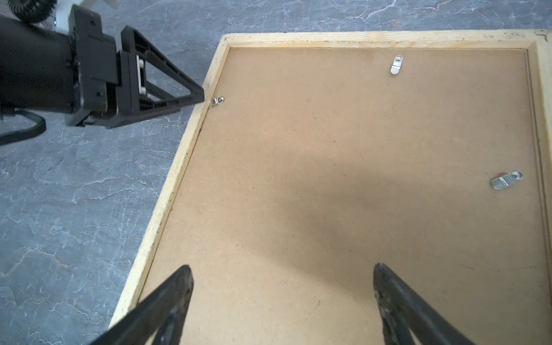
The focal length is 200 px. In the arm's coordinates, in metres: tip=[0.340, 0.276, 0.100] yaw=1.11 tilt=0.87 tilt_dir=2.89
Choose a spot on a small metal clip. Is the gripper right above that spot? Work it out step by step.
Small metal clip: at (509, 178)
Spot straight below the gripper: (303, 263)
Gap right in the picture ≈ 0.165 m
Gap up in the picture ≈ 0.057 m
Picture right, in the arm's axes = (cos(yaw), sin(yaw)) = (cos(1.11), sin(1.11)) = (0.445, 0.896)
Picture up, in the arm's axes = (-sin(yaw), cos(yaw)) = (-0.896, 0.445)
Move = gap right * picture right + gap up * picture up = 0.165 * (0.445, 0.896) + 0.057 * (-0.896, 0.445) = (0.022, 0.173) m
Target = tip + move = (0.340, 0.276) + (0.022, 0.173) = (0.362, 0.449) m
Length of the move = sqrt(0.022^2 + 0.173^2) = 0.174 m
Lined up (within 0.02 m)? 0.174 >= 0.02, so no
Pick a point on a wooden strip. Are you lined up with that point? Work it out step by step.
Wooden strip: at (131, 292)
Spot straight below the gripper: (303, 263)
Gap right in the picture ≈ -0.171 m
Gap up in the picture ≈ -0.025 m
Picture right, in the arm's axes = (cos(yaw), sin(yaw)) = (cos(1.11), sin(1.11)) = (0.445, 0.896)
Picture up, in the arm's axes = (-sin(yaw), cos(yaw)) = (-0.896, 0.445)
Move = gap right * picture right + gap up * picture up = -0.171 * (0.445, 0.896) + (-0.025) * (-0.896, 0.445) = (-0.054, -0.164) m
Target = tip + move = (0.340, 0.276) + (-0.054, -0.164) = (0.286, 0.112) m
Length of the move = sqrt((-0.054)^2 + (-0.164)^2) = 0.173 m
Lined up (within 0.02 m)? 0.173 >= 0.02, so no
